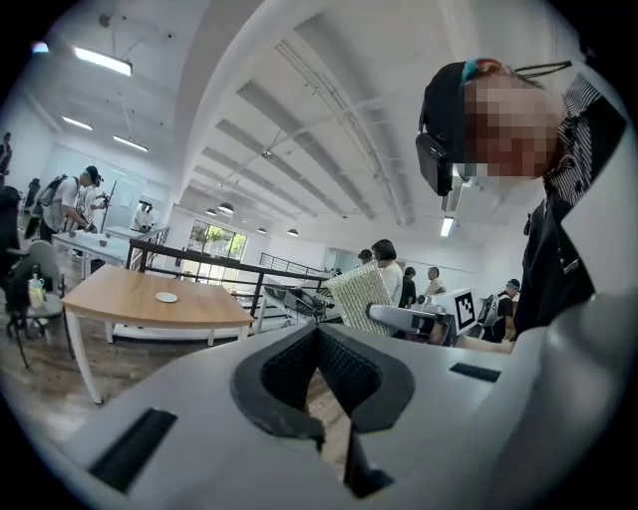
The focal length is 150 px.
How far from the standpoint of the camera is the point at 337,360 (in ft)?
0.26

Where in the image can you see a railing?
(199, 269)

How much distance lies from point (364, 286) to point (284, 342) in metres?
0.17

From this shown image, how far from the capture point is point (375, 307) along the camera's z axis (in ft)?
0.67

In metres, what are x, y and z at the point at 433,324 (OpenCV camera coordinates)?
(0.171, 0.106, 0.179)

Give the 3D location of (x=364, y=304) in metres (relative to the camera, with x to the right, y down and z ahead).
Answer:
(0.071, 0.078, 0.217)

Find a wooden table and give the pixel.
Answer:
(120,304)

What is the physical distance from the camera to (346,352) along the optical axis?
72 millimetres

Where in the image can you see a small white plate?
(166, 297)

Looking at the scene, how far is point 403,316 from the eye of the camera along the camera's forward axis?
0.614ft

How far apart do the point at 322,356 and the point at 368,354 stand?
0.04m

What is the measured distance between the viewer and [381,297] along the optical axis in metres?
0.22

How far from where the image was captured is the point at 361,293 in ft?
0.73

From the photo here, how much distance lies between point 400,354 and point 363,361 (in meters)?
0.02

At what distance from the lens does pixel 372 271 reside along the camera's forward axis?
0.23 meters

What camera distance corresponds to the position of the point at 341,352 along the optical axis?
75 mm
